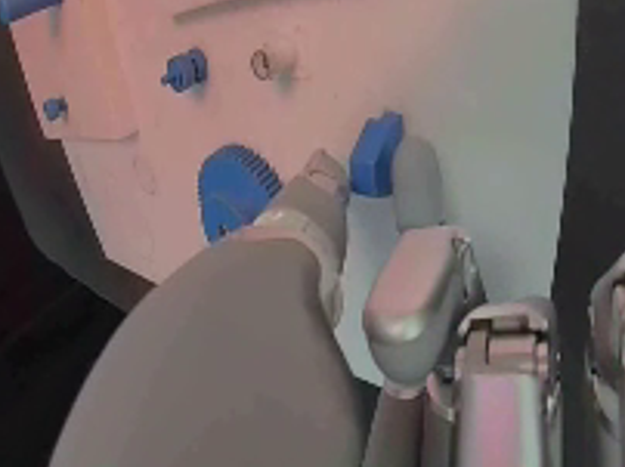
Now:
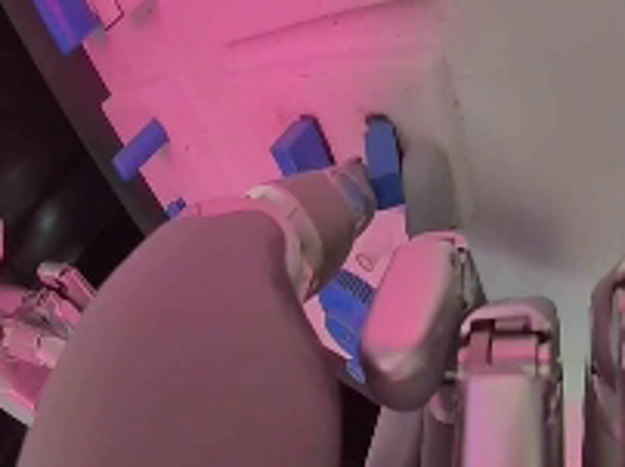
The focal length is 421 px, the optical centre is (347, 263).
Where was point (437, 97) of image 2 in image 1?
out of view
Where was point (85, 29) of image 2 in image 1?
out of view
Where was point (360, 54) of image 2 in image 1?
out of view
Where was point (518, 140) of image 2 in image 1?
out of view
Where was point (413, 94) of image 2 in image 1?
out of view
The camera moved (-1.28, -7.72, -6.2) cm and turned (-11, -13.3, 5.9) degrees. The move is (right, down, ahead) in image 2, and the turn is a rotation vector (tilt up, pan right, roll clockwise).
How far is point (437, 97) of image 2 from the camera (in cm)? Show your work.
Match in image 1: out of view, so can't triangulate
Depth by eye: about 13.2 cm
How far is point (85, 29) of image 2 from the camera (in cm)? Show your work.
Match in image 1: out of view, so can't triangulate
Depth by eye: about 23.4 cm
